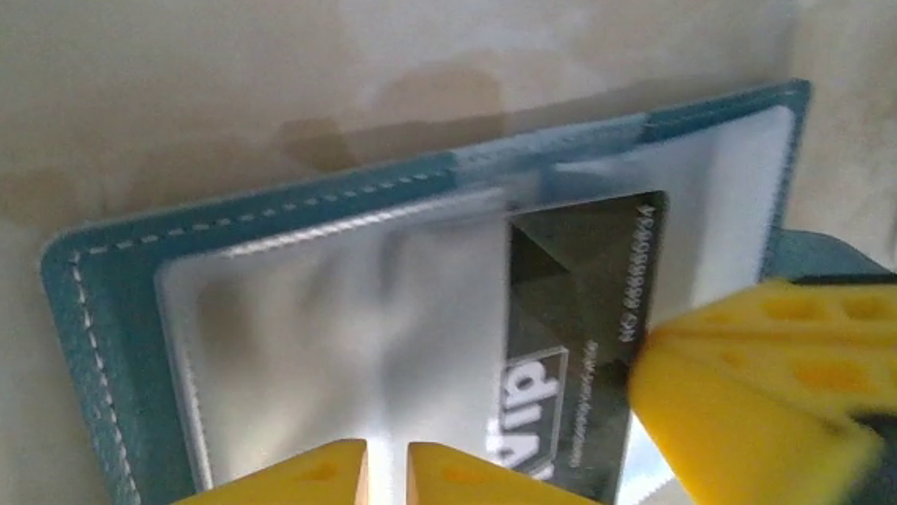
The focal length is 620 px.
Input: If I'm looking through this camera, how far away is the grey VIP card near (584, 257)? Use millimetres.
Output: 107 millimetres
Input: Sighting down the gripper, is the grey VIP card near (584, 257) within 20 millimetres of that line?
Output: No
